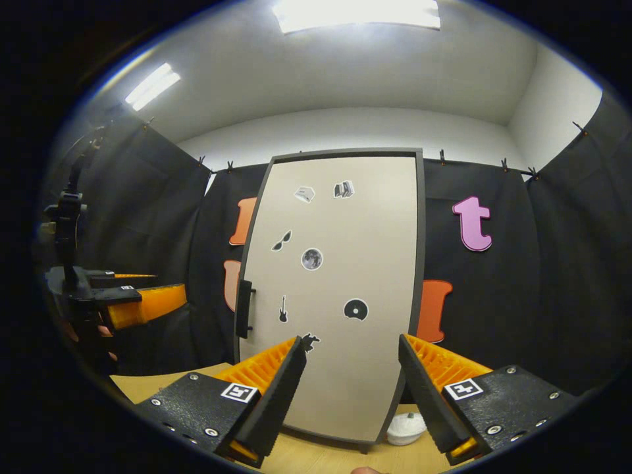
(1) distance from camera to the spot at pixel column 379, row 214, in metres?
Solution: 0.414
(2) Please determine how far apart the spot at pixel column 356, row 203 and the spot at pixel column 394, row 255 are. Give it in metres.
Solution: 0.150
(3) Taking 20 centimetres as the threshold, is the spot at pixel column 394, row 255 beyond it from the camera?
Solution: Yes
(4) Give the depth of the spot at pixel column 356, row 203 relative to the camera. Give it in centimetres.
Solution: 44.1
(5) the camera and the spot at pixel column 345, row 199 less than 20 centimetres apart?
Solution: No
